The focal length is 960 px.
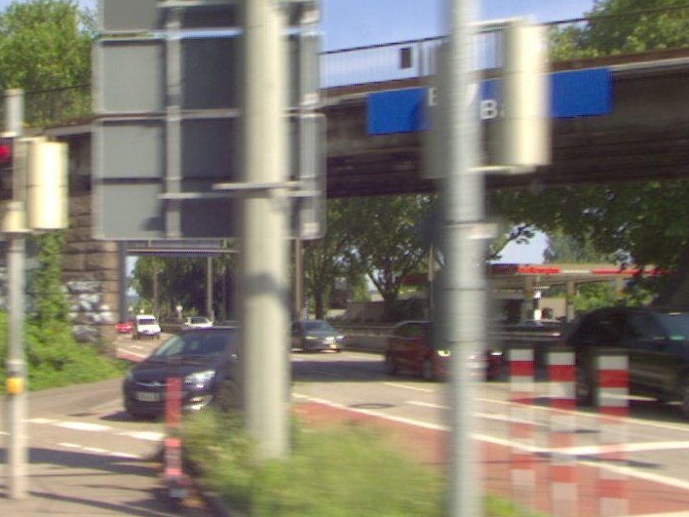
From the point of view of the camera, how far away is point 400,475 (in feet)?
25.8

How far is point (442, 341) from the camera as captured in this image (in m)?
6.15

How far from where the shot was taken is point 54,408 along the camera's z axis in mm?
17094

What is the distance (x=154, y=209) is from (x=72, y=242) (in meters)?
16.6

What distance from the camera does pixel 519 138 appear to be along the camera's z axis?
6025 mm

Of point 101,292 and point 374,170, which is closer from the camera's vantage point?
point 101,292

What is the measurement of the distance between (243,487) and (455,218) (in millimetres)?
2943

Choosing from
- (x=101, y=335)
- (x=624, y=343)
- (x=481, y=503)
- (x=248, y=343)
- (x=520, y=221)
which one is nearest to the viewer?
(x=624, y=343)

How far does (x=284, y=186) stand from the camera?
29.0 ft

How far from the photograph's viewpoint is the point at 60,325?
23649 millimetres

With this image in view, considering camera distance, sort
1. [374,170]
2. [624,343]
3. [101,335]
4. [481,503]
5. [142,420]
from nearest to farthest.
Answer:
1. [624,343]
2. [481,503]
3. [142,420]
4. [101,335]
5. [374,170]

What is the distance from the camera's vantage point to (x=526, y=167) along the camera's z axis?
19.7 feet

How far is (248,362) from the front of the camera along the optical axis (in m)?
8.72

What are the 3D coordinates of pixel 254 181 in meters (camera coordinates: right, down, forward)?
(-0.84, -0.67, 8.83)

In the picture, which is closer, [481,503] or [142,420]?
[481,503]

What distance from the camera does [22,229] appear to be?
8.12 meters

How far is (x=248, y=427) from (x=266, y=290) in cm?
122

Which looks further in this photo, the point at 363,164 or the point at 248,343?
the point at 363,164

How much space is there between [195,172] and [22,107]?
182 centimetres

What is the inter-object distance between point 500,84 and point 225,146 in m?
3.90

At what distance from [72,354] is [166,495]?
532 inches

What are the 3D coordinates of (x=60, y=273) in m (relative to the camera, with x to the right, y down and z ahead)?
(-7.64, 0.35, 24.95)

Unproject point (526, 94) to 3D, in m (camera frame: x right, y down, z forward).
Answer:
(1.04, -0.93, 6.03)
